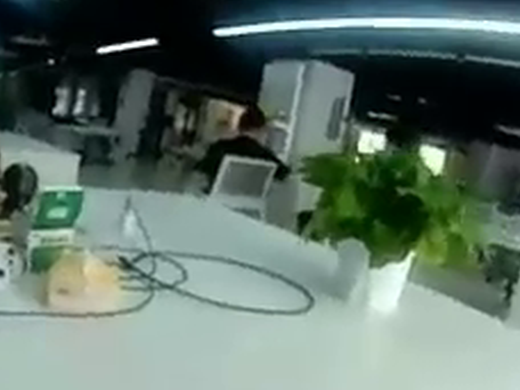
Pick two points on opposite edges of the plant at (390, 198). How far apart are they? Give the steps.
True size ≈ 19.9 cm
Edges: (390, 151), (392, 261)
Size in pixels = √((392 - 390)² + (261 - 151)²) = 110 px
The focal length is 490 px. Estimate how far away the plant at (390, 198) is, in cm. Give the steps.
Distance from the camera = focal length · true size / size in pixels = 490 · 19.9 / 110 = 88.6 cm
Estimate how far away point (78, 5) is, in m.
4.93
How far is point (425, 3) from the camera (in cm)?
341.0
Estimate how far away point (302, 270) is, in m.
1.17
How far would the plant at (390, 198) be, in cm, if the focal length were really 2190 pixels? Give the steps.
Distance from the camera = focal length · true size / size in pixels = 2190 · 19.9 / 110 = 396.2 cm
